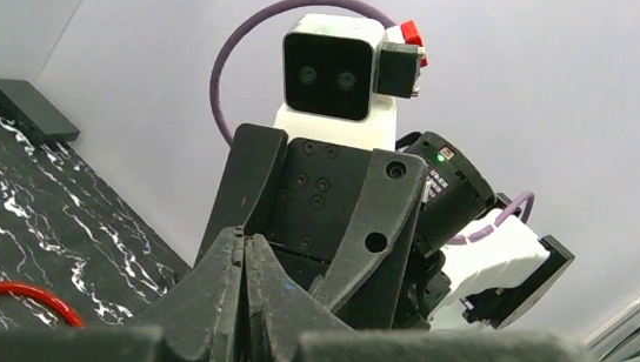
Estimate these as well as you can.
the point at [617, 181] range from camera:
765 millimeters.
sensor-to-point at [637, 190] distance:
762 millimeters.
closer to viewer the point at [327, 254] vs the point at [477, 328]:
The point at [327, 254].
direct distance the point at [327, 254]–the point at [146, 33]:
812 millimeters.
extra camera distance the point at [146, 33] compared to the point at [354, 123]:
659 millimeters.
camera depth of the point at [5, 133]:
801 millimeters.
